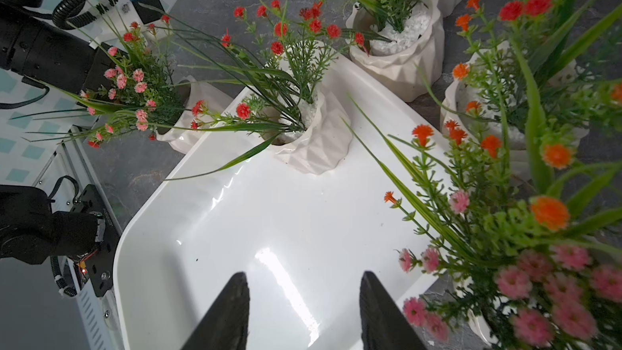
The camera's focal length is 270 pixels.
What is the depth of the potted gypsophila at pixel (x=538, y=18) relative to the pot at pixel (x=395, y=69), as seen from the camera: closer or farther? closer
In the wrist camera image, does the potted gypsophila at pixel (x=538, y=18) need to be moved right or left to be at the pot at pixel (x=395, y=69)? left
